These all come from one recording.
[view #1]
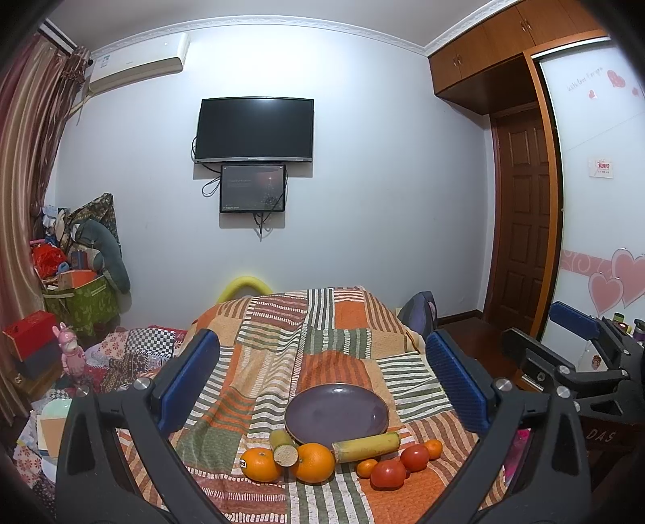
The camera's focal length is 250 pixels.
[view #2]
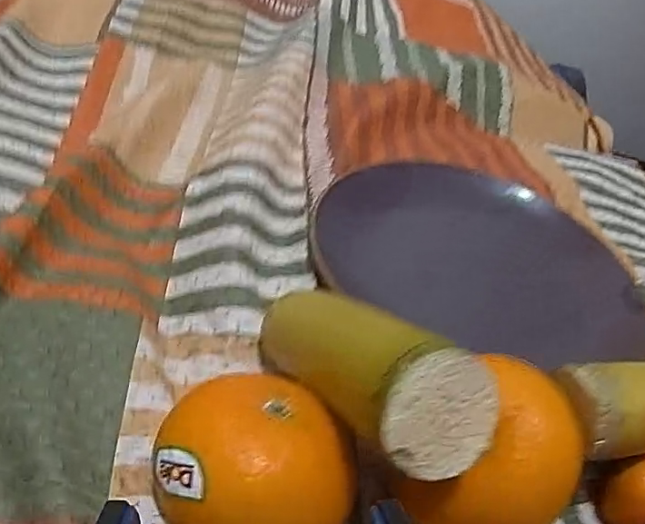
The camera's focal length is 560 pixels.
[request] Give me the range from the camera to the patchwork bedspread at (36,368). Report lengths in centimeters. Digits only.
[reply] 18
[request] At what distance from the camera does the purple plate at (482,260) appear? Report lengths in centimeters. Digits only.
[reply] 31
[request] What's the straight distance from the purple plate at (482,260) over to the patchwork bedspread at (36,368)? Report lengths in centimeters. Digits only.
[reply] 23
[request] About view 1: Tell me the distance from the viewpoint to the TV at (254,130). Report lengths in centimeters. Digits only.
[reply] 131
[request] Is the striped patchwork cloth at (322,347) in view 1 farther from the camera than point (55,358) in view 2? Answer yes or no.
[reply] yes
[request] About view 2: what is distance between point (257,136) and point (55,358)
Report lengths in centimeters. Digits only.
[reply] 19
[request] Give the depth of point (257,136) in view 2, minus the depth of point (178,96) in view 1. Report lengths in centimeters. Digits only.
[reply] -85
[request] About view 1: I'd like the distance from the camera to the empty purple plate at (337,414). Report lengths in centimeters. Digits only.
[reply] 41
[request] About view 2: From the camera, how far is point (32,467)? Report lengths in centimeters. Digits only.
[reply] 15
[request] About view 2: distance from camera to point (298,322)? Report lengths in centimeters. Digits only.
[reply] 20
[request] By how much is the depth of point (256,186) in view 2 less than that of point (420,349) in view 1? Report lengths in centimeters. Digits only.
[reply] 45
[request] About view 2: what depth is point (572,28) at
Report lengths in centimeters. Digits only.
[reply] 157
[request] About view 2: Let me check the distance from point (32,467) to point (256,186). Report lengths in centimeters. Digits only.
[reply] 19
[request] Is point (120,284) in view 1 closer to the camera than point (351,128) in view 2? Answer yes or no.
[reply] no
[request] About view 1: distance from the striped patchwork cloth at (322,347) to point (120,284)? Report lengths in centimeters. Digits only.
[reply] 143
